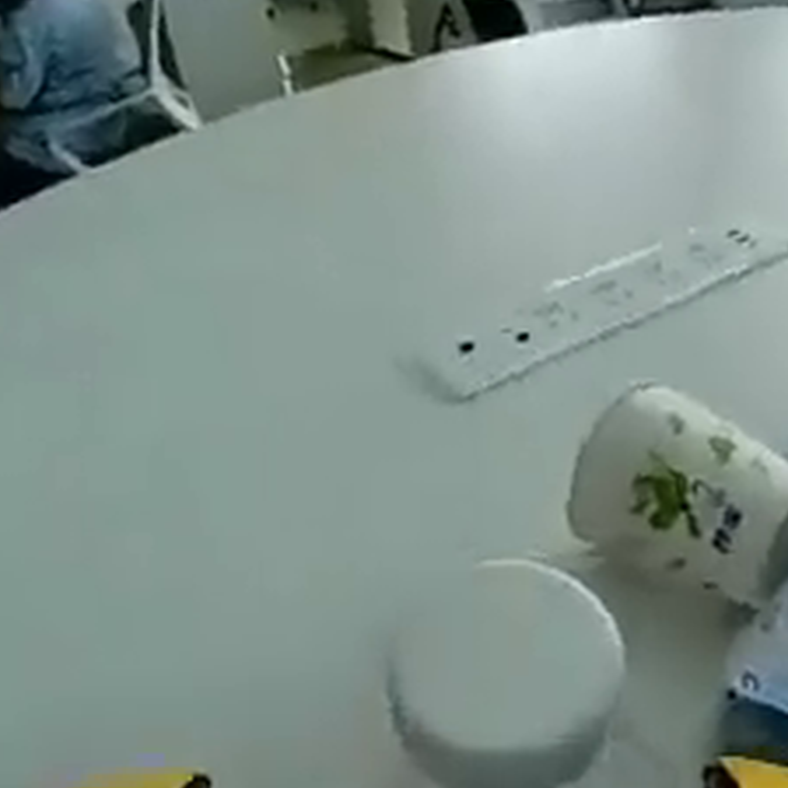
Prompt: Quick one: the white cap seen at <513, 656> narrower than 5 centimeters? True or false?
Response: true

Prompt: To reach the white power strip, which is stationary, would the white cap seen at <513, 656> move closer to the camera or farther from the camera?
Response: farther

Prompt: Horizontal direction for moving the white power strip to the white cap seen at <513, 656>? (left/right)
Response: left

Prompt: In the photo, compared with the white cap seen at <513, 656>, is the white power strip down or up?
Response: up

